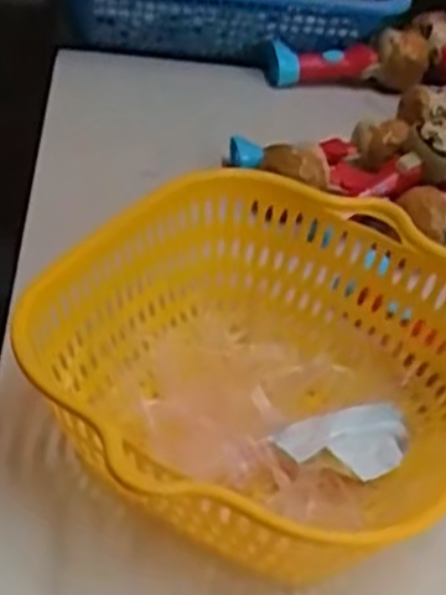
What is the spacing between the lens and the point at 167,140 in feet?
2.592

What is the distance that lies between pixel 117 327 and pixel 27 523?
111 mm

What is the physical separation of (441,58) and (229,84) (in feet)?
0.601

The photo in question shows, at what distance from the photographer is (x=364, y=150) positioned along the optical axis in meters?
0.608

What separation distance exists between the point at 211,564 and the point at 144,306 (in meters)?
0.141

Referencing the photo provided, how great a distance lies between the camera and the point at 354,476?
1.274 feet

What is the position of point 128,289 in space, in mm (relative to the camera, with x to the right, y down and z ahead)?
(-48, -4, 435)

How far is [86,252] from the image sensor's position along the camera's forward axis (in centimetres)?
39.1

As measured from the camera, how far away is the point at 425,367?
0.446m

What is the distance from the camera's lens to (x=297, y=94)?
0.740 metres

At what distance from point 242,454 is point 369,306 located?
123 millimetres

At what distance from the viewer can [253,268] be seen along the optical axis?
0.481 m

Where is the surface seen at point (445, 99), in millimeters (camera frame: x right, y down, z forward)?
(163, -143, 656)

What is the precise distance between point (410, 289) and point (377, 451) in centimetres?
9.1

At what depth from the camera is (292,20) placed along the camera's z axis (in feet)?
2.413

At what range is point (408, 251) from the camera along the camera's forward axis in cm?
44.1

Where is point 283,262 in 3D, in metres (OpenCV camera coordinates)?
(0.033, -0.019, 0.478)
